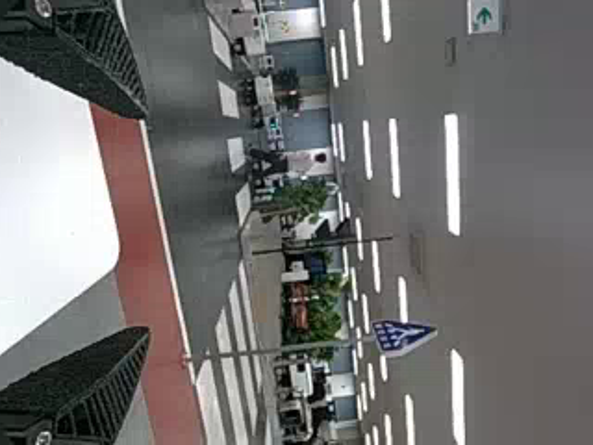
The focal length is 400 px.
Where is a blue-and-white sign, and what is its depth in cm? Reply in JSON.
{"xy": [401, 338], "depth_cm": 313.2}
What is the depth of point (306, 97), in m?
14.02
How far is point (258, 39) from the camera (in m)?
9.14
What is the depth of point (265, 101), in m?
11.21
